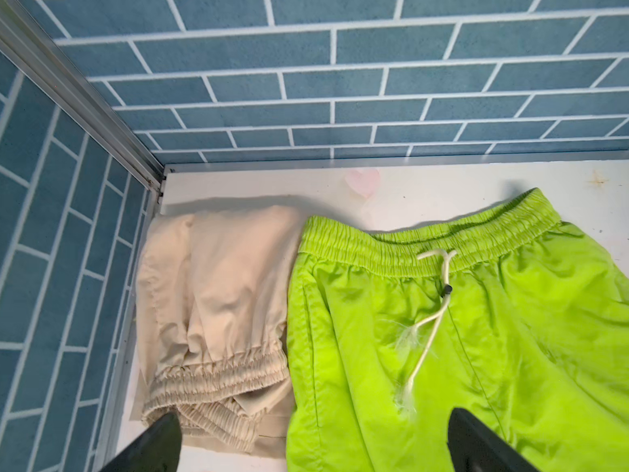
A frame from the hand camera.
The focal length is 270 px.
Poking the lime-green shorts at 556,352 so it moves away from the image's vertical centre line: left or right side?
=> Left
If I pad the canvas so the green waistband at 486,234 ends up centred, which side needs no padding, left or right?
=> Left
